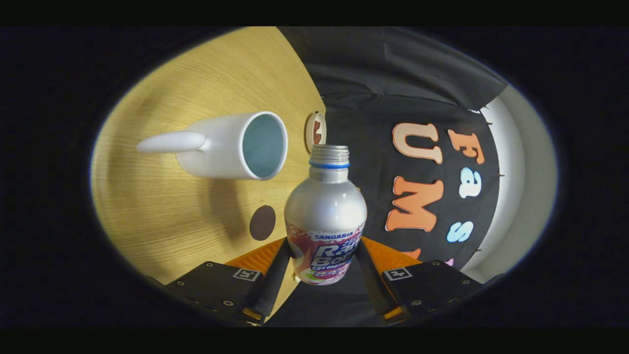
Depth-wise, which is further back, the black cloth booth wall at (393,78) or the white mug at (231,146)?
a. the white mug
b. the black cloth booth wall
b
What's the camera depth reading for point (355,115)?
a. 14.1 in
b. 30.2 in
b
I'm trying to figure out if point (410,263) or point (361,137) is closer to the camera. Which?
a. point (361,137)
b. point (410,263)
b
